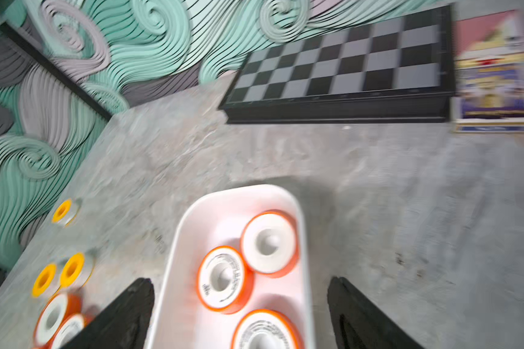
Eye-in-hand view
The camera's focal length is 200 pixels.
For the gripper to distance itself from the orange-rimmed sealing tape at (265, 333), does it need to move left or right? left
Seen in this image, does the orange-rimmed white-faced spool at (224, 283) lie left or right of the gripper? left
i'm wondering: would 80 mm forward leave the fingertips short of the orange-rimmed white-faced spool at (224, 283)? Yep
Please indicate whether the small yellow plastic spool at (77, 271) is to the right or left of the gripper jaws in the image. left
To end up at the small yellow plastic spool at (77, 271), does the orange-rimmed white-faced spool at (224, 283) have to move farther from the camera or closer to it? farther
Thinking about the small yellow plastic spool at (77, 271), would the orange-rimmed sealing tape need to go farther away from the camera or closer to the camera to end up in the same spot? farther
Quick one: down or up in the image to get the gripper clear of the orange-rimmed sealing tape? up
